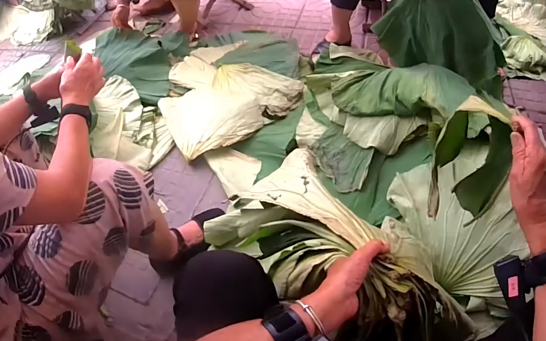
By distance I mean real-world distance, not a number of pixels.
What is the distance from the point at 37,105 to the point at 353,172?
2.512 feet

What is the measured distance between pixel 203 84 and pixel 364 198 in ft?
2.221

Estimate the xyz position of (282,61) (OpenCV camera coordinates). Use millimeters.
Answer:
(39, -388, 1227)

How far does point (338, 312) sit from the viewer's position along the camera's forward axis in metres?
0.368

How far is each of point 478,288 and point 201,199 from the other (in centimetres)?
75.9

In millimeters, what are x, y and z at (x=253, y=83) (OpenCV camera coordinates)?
(-63, -288, 1154)

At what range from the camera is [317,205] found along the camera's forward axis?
20.17 inches

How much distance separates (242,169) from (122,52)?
0.705 meters

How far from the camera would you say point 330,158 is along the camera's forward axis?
0.929 m

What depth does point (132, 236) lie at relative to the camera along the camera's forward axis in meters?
0.596

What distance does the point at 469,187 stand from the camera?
598 millimetres

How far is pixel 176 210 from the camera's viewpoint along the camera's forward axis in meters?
0.964

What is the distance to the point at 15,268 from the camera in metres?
0.457

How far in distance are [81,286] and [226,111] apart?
69.6 centimetres

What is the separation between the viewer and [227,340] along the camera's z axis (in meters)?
0.329

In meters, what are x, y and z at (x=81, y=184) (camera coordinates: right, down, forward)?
(-0.289, 0.030, 0.487)

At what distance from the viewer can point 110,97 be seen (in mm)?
1156
